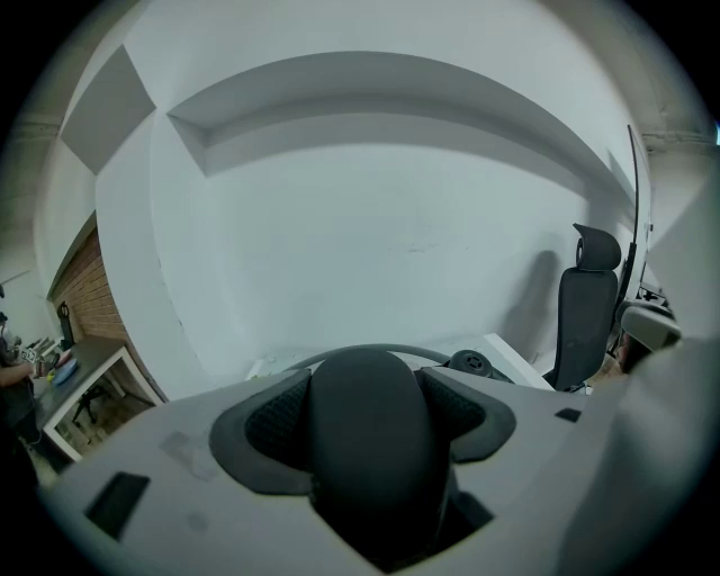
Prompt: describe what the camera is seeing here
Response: A fisheye view of an indoor room with pale walls, a grey and black device in the foreground, a black office chair on the right, and a desk near a brick section on the left.

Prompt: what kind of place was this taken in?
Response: It looks like an indoor office or workshop space.

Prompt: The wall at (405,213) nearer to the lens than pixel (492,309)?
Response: yes

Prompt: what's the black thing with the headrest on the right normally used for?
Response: It's an office chair, used for sitting at a desk.

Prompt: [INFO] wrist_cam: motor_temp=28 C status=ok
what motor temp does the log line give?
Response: 28 C

